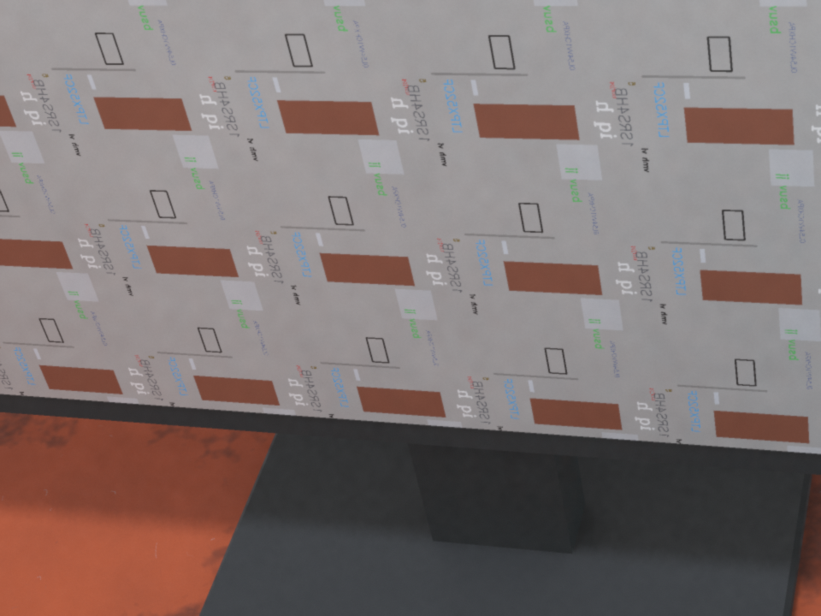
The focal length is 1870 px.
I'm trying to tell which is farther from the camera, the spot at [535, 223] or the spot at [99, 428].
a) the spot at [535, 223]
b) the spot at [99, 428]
b
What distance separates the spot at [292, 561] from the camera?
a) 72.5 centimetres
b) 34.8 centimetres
a
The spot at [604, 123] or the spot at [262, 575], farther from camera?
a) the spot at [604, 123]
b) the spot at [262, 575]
b
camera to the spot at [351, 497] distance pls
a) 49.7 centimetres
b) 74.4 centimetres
b
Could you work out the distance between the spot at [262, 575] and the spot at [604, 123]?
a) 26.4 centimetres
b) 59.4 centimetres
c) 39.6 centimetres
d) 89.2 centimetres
a
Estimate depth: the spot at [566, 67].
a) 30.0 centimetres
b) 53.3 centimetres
b
